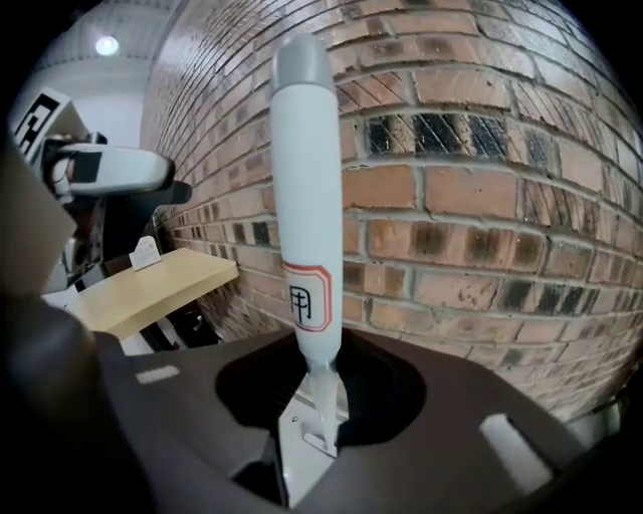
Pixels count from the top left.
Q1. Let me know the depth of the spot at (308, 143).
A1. 1.7 inches

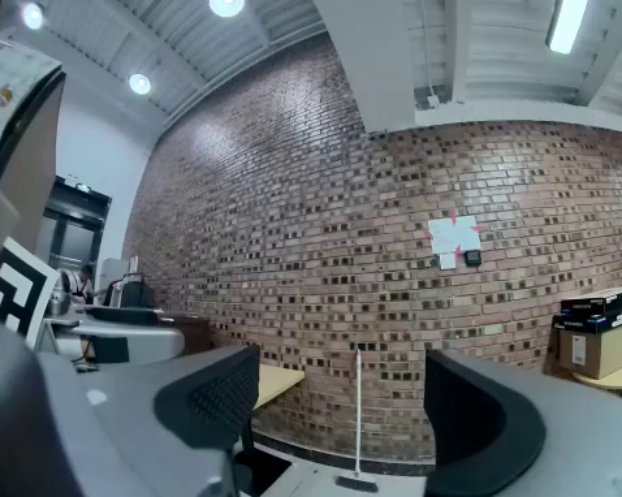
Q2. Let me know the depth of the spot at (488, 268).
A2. 33.2 inches

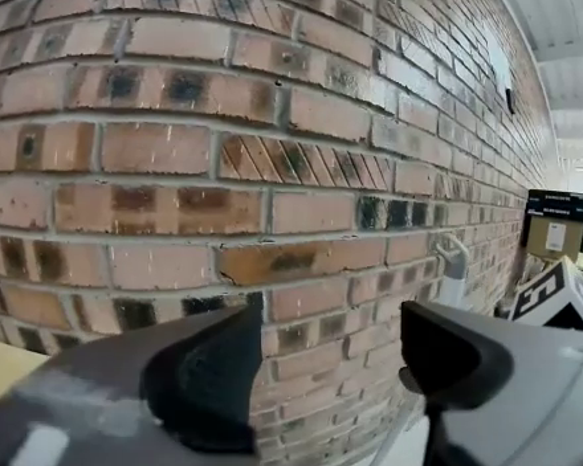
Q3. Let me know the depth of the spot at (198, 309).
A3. 8.7 inches

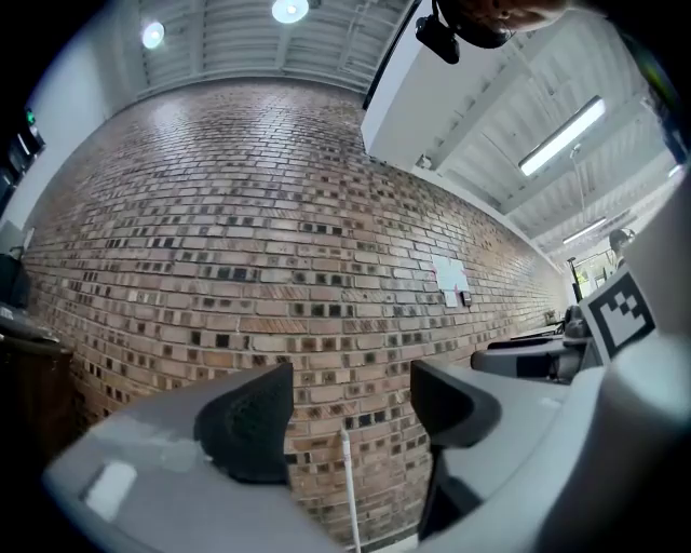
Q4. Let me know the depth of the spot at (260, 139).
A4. 30.8 inches

